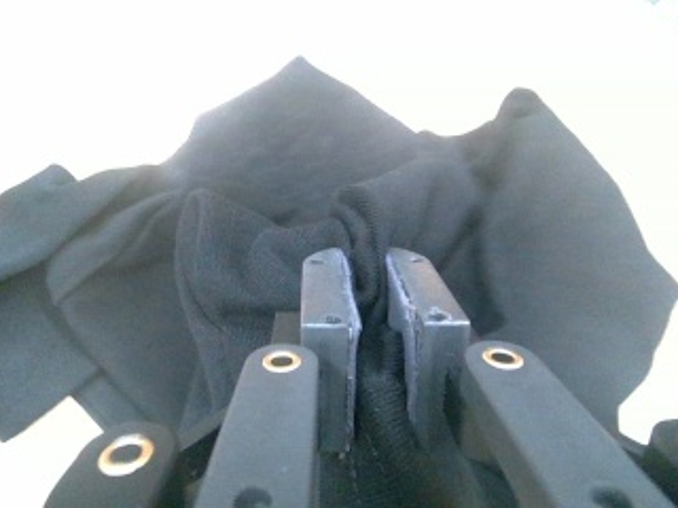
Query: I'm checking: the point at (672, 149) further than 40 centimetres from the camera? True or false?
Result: False
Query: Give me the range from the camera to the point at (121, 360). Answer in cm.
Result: 16.8
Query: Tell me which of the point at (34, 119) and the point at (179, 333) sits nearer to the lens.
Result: point at (179, 333)
